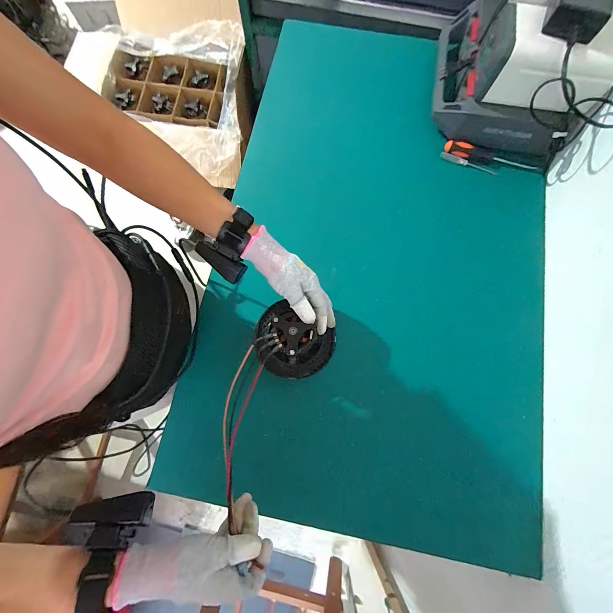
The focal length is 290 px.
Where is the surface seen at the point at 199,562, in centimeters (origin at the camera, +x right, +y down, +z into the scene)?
(-10.5, 25.0, 28.2)

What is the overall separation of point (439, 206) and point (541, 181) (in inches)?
7.11

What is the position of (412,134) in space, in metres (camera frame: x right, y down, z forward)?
(0.230, -0.370, 0.621)

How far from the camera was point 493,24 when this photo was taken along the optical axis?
0.51 m

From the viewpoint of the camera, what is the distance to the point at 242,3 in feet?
2.38

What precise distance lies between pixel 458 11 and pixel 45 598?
1.14 metres

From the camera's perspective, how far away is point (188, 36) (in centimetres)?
106.2

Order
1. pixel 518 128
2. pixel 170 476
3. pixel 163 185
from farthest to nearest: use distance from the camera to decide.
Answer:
1. pixel 518 128
2. pixel 170 476
3. pixel 163 185

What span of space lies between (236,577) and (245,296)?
0.37m

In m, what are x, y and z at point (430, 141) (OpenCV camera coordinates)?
(0.257, -0.341, 0.595)

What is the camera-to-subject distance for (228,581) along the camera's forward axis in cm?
28.5

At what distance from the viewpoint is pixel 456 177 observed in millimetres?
599

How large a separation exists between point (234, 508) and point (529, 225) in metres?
0.70

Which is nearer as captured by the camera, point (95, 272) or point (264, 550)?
point (95, 272)

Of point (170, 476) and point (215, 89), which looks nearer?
point (170, 476)

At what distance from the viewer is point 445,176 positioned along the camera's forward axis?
60.9cm

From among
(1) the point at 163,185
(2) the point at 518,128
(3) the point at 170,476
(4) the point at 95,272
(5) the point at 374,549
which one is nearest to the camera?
(4) the point at 95,272

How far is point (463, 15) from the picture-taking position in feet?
2.00

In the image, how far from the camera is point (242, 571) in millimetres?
299

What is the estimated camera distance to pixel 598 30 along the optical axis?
0.42m

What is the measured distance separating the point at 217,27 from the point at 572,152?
1187 millimetres

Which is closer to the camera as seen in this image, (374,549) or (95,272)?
(95,272)

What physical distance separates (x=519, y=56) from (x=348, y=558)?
1492 millimetres
